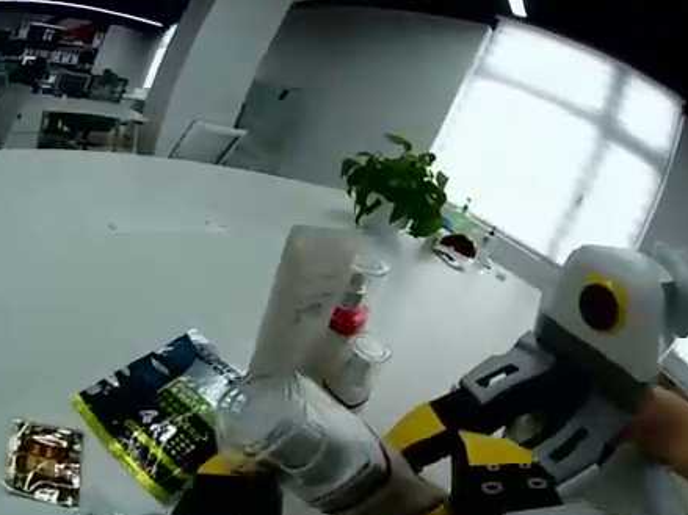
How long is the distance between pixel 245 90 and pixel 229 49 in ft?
1.572

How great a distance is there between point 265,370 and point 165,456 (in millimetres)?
113

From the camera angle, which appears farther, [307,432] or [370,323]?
[370,323]

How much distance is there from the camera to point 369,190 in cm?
104.8

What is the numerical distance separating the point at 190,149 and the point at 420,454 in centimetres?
130.5

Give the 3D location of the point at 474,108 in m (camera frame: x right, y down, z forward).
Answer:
(1.018, -1.219, 2.333)

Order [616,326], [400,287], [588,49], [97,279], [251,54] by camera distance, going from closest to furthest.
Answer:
1. [616,326]
2. [97,279]
3. [400,287]
4. [588,49]
5. [251,54]

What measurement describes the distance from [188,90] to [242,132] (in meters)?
1.484

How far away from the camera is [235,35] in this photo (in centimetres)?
228.3

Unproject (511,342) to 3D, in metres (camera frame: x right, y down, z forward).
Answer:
(0.398, 0.196, 0.698)

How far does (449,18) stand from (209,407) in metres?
3.293

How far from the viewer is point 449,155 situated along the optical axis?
2.457 m

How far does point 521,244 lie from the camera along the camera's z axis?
219.0cm

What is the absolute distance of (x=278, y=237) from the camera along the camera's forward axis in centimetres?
70.3

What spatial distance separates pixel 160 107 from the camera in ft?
7.450

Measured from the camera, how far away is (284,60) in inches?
125.57

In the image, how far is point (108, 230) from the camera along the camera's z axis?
42.6 cm

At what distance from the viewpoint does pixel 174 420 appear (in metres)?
0.212

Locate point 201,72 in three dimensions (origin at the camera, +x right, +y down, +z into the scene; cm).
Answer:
(-119.7, -155.9, 227.4)

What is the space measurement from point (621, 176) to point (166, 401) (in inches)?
108.86

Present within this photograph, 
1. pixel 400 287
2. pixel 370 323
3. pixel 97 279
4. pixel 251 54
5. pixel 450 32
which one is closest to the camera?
pixel 97 279

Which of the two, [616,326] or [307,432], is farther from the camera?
[616,326]
